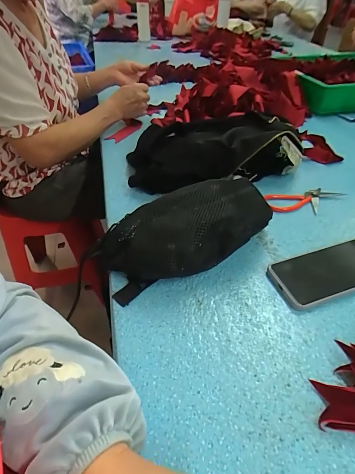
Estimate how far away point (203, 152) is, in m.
0.549
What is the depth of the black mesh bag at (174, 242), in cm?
41.9
